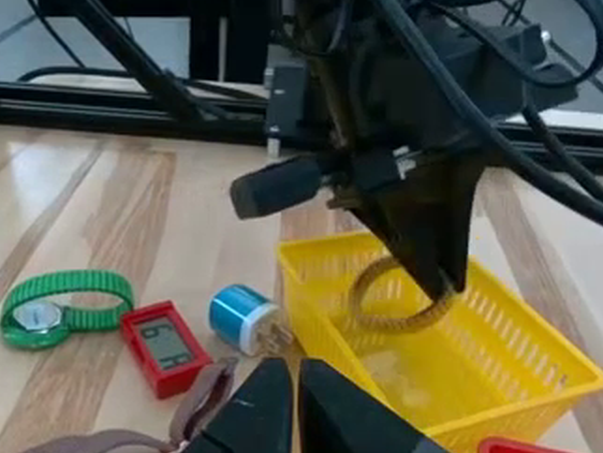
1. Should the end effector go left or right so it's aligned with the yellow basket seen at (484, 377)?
right
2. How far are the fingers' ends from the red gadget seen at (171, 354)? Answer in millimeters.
I estimate 248 mm.
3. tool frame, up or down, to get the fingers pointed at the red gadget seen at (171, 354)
To aim directly at the red gadget seen at (171, 354), the end effector must shift, in its own frame, down.
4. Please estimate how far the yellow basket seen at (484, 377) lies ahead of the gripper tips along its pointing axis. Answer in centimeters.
21.3 cm from the fingertips.
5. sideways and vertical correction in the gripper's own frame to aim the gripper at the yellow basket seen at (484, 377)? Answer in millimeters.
It's 131 mm right and 120 mm down in the gripper's frame.
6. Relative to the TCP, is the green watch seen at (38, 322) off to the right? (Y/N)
N
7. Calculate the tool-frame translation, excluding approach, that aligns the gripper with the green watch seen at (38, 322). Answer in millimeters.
The in-plane displacement from the gripper axis to the green watch seen at (38, 322) amounts to 131 mm left and 97 mm down.
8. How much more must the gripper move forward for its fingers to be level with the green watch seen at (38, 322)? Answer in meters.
0.236 m forward.
